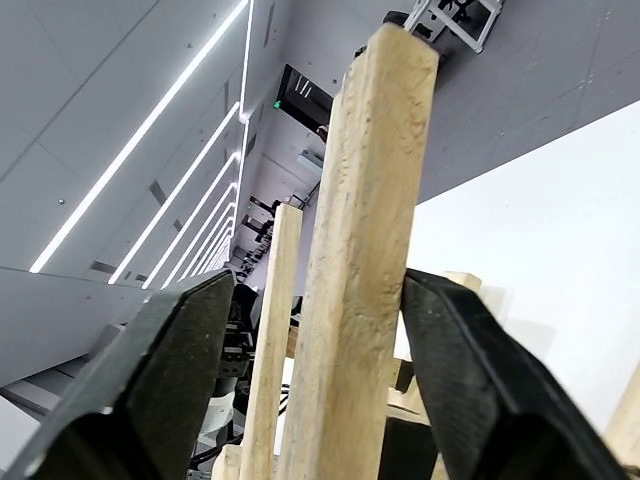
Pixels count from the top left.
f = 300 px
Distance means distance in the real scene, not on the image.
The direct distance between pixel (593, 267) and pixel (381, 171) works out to 22.9 cm.
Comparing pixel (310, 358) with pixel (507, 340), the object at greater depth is pixel (310, 358).
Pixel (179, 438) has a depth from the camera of 6.6 cm.
